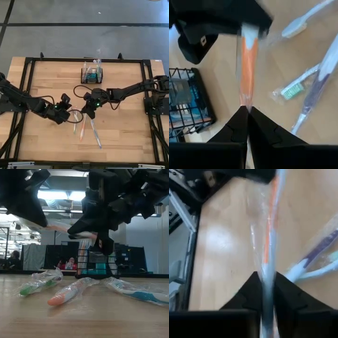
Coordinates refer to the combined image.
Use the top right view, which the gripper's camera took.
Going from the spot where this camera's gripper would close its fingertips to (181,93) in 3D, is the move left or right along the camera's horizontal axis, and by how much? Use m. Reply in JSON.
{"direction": "left", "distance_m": 0.139}

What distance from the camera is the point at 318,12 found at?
0.196 metres

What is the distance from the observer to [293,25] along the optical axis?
0.207 m

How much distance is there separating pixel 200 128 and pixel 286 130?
317mm

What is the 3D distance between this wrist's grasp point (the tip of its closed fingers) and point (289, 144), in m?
0.054

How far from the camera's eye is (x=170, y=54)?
1.654 feet

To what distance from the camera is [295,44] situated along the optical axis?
0.219 m

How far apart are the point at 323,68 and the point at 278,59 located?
0.070m

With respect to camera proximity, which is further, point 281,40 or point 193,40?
point 281,40

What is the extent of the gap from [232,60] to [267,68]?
0.281 feet

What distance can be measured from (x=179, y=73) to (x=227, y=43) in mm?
137

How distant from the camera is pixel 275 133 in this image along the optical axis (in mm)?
67

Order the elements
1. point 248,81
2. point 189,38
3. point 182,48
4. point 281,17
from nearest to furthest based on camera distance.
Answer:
point 248,81
point 189,38
point 182,48
point 281,17

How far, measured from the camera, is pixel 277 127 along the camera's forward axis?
7.5 cm

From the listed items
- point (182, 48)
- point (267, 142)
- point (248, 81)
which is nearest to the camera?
point (267, 142)

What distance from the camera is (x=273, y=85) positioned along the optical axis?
24.2 centimetres

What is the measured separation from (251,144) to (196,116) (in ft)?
0.832

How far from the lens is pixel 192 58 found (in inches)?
7.52

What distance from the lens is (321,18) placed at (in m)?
0.198

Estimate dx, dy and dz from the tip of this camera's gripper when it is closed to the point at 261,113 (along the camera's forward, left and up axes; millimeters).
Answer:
(-17, -10, 3)

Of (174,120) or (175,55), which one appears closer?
(174,120)

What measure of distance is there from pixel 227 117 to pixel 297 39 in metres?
0.199

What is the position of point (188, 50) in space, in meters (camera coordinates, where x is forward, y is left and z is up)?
(0.180, 0.081, 0.043)

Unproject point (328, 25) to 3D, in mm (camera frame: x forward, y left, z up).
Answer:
(193, -88, 69)

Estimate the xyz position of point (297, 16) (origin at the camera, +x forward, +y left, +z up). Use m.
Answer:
(0.217, -0.058, 0.093)

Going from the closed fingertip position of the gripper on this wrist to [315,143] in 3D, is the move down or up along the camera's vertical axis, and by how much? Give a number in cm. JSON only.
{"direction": "down", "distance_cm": 5.5}

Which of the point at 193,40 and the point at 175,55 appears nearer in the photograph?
the point at 193,40
